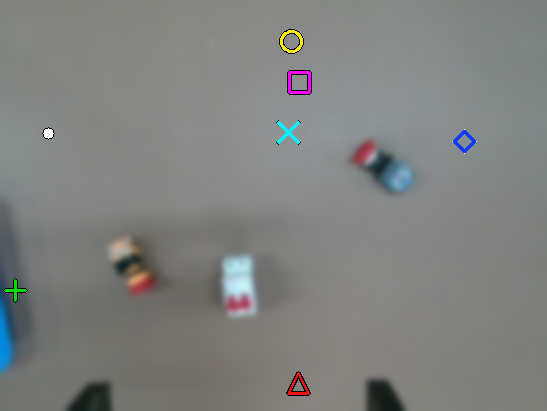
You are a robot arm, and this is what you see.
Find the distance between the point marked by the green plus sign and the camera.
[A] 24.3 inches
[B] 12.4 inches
A
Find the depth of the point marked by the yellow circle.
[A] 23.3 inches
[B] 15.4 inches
A
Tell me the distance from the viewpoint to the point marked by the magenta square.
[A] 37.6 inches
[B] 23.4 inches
B
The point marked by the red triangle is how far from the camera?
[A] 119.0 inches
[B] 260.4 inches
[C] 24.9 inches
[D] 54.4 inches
C
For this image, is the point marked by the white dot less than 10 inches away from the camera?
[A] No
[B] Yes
A
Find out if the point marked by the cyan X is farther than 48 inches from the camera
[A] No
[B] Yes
A
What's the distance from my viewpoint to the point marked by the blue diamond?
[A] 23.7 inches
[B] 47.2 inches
A
